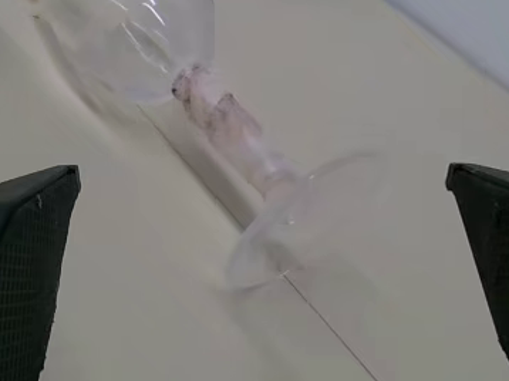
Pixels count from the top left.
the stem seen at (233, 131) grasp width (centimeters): 2.1
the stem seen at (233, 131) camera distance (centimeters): 23.1
